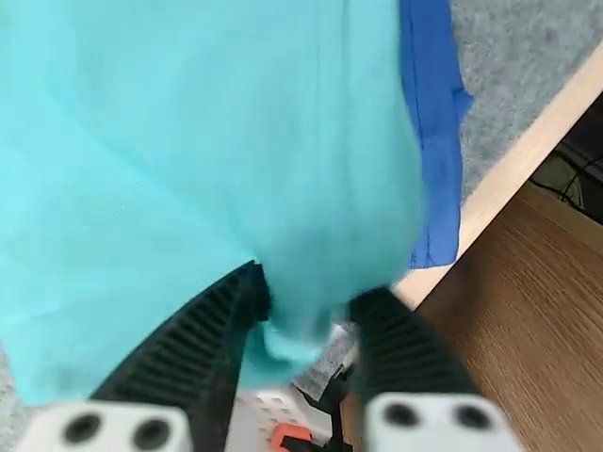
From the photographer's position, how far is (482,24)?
0.18m

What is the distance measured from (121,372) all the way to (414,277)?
0.584 ft

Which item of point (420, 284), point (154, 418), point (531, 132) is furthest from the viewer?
point (420, 284)

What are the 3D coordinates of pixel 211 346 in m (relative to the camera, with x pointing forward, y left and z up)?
(0.096, 0.019, -0.028)

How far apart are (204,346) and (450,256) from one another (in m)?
0.13

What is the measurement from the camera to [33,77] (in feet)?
0.53

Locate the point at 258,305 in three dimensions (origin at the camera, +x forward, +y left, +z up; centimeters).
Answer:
(13.0, 1.2, -2.6)

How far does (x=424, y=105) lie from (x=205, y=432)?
0.14m

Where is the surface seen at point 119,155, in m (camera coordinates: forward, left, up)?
(0.171, 0.071, 0.026)

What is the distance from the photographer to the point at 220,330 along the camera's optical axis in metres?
0.10

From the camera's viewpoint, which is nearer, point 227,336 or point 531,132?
point 227,336

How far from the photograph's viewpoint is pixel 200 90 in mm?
158

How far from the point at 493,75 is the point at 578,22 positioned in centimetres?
3.9

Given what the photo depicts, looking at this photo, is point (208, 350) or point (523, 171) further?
point (523, 171)

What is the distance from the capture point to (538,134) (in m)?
0.20

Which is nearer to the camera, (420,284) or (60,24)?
(60,24)

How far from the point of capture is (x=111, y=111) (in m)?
0.17

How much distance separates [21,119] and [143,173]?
0.05m

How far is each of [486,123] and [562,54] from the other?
0.04m

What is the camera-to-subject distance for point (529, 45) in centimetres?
18.5

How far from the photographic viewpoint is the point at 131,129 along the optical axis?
0.546 feet

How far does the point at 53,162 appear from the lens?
0.565 feet

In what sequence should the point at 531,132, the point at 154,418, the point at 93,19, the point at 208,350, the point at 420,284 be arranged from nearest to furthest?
the point at 154,418 → the point at 208,350 → the point at 93,19 → the point at 531,132 → the point at 420,284
